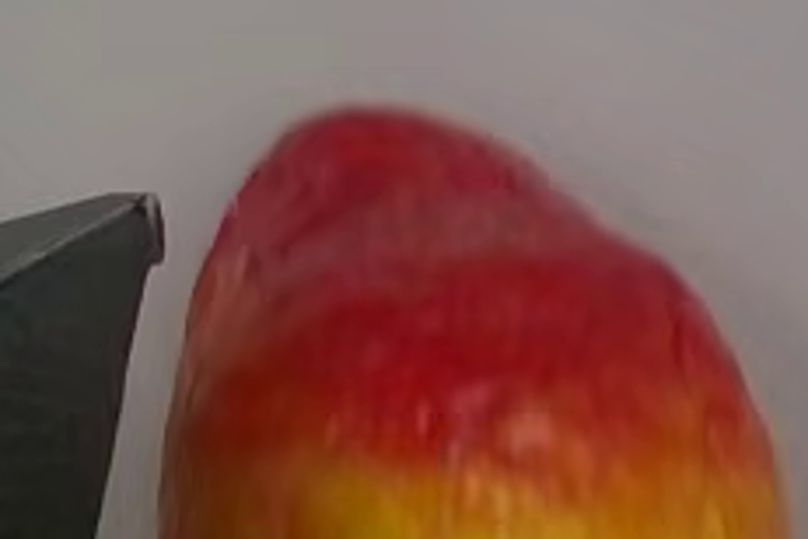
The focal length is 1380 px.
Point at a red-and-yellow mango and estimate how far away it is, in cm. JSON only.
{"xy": [463, 505], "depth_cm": 9.1}
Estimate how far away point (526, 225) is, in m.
0.12
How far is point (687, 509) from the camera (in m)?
0.10
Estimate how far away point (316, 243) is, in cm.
11.7
